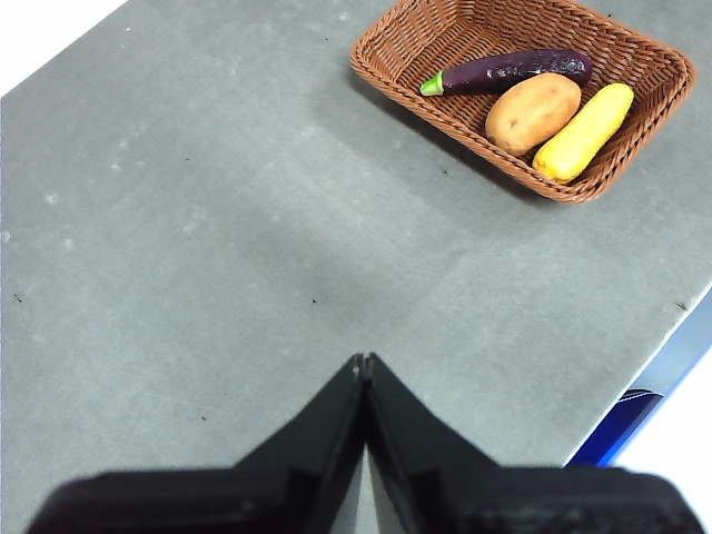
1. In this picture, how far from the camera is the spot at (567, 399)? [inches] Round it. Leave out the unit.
17
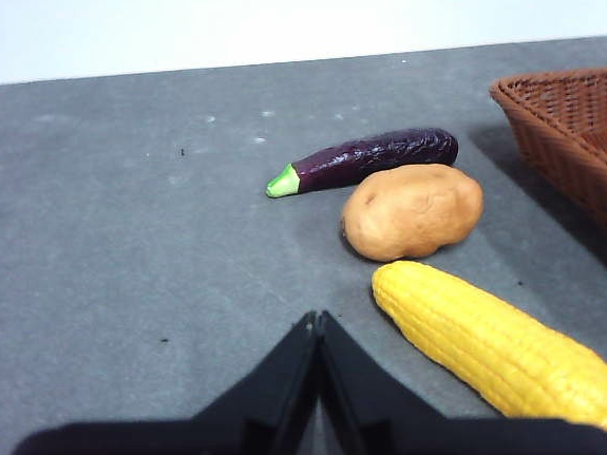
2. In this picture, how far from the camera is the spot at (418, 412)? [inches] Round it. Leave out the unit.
3
